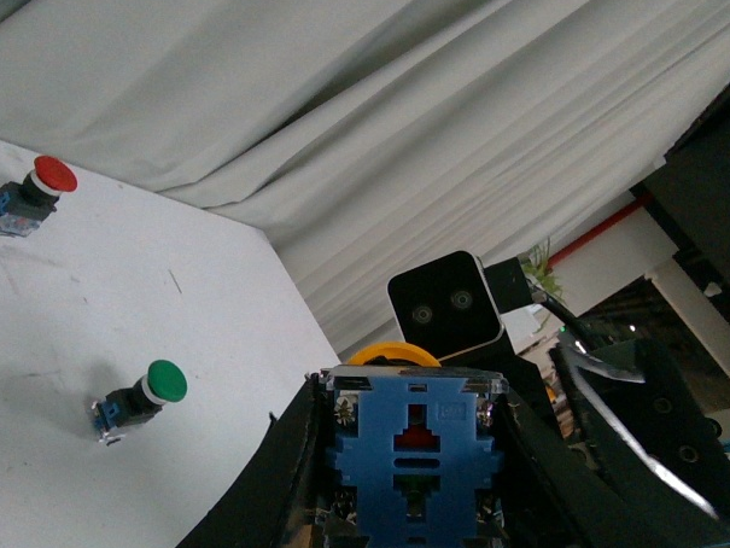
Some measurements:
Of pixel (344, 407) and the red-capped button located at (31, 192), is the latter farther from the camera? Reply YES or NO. YES
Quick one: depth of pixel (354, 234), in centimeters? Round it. around 102 centimeters
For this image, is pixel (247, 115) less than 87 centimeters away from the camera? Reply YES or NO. YES
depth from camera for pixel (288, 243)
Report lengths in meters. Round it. around 1.01 meters
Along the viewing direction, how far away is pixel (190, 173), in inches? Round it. around 27 inches
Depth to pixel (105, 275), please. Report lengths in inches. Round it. around 20 inches
